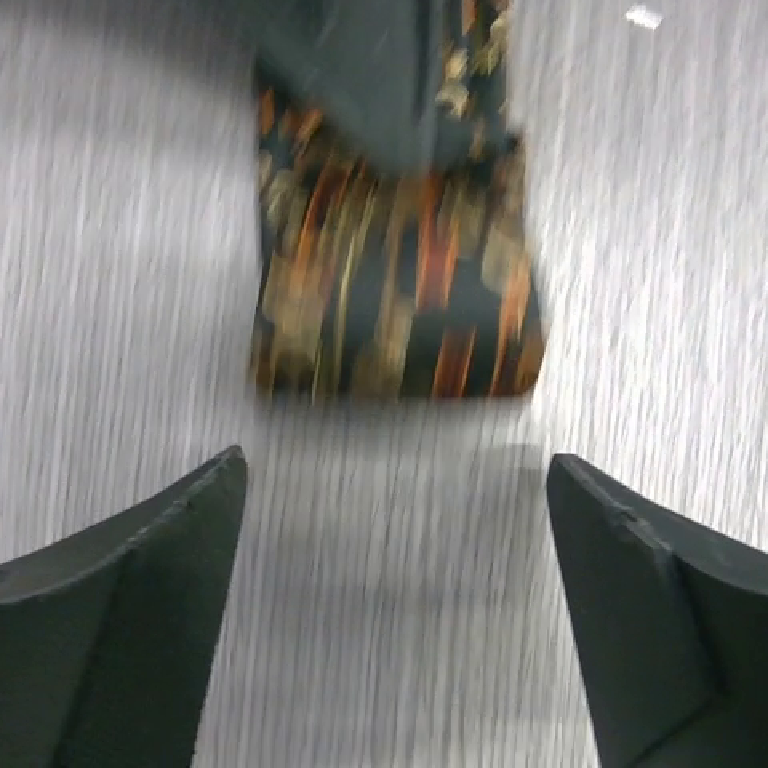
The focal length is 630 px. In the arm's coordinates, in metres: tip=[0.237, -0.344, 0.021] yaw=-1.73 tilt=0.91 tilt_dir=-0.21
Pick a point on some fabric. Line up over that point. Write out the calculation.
Fabric: at (400, 292)
Where the gripper would land: (401, 461)
Offset right in the picture ≈ -0.001 m
Offset up in the picture ≈ 0.039 m
Picture right, in the arm's axes = (cos(yaw), sin(yaw)) = (cos(-1.73), sin(-1.73)) = (-0.159, -0.987)
Picture up, in the arm's axes = (-sin(yaw), cos(yaw)) = (0.987, -0.159)
Move = offset right × picture right + offset up × picture up = -0.001 × (-0.159, -0.987) + 0.039 × (0.987, -0.159) = (0.039, -0.005) m
Goal = tip + move = (0.237, -0.344) + (0.039, -0.005) = (0.276, -0.349) m
Distance to move = √(0.039² + (-0.005)²) = 0.039 m
Lined up to begin with (within 0.02 m)? 0.039 ≥ 0.02, so no
